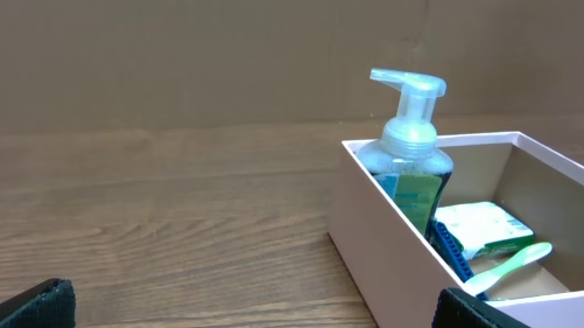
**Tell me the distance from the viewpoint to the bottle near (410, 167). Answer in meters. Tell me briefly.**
Roughly 0.305 meters.

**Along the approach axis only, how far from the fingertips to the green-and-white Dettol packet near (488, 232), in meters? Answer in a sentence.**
That'd be 0.217 meters.

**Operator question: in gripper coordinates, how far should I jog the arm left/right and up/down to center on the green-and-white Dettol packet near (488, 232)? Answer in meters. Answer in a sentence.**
You'd move 0.219 meters right and 0.135 meters down.

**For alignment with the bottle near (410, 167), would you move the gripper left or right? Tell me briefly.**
Right, as far as I can tell.

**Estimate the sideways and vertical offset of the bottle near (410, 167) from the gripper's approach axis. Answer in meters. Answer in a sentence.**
It's 0.128 meters right and 0.062 meters down.

